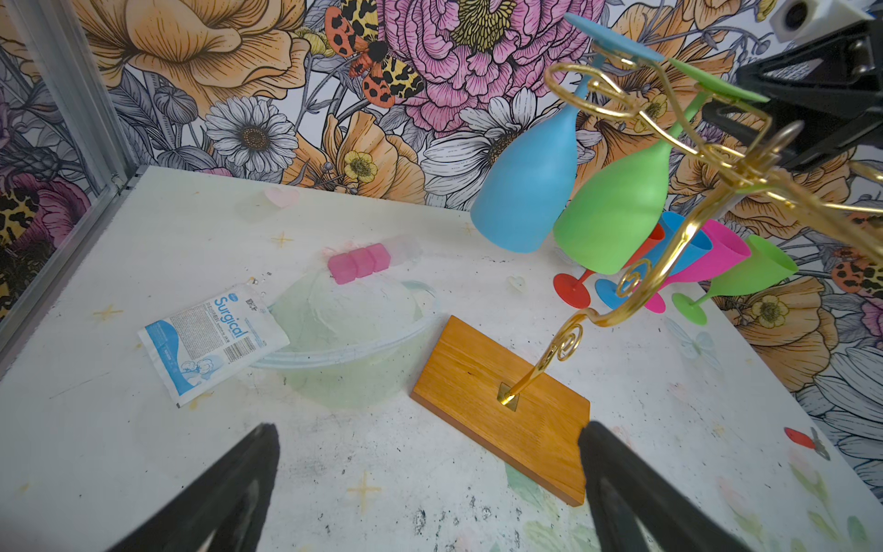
Prompt: How far must the arm move sideways so the gripper is aligned with the surgical packet?
1) 23 cm right 2) 23 cm left
Response: 2) 23 cm left

Prompt: How far does the hand have to reach forward to get level with the surgical packet?
1) 21 cm 2) 45 cm
Response: 1) 21 cm

